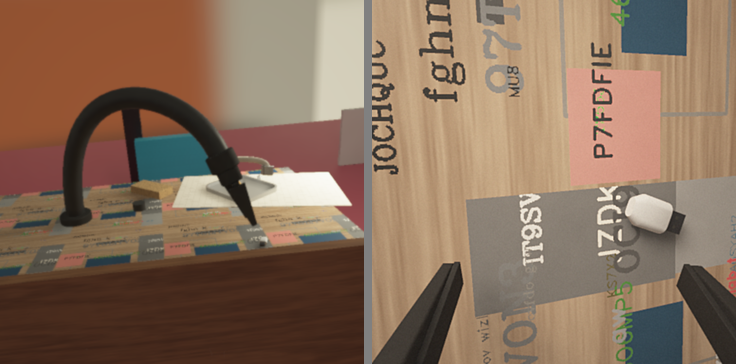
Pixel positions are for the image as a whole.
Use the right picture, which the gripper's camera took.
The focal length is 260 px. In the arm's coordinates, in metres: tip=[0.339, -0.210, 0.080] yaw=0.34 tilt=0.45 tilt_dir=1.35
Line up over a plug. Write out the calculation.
Plug: at (653, 215)
Spot straight below the gripper: (549, 248)
Gap right in the picture: about 0.055 m
Gap up in the picture: about 0.018 m
Picture right, in the arm's axes = (cos(yaw), sin(yaw)) = (cos(0.34), sin(0.34)) = (0.943, 0.333)
Picture up, in the arm's axes = (-sin(yaw), cos(yaw)) = (-0.333, 0.943)
Move = gap right * picture right + gap up * picture up = 0.055 * (0.943, 0.333) + 0.018 * (-0.333, 0.943) = (0.046, 0.035) m
Goal = tip + move = (0.339, -0.210) + (0.046, 0.035) = (0.385, -0.175) m
Length of the move = sqrt(0.046^2 + 0.035^2) = 0.058 m
Lined up already (within 0.02 m)? 0.058 >= 0.02, so no
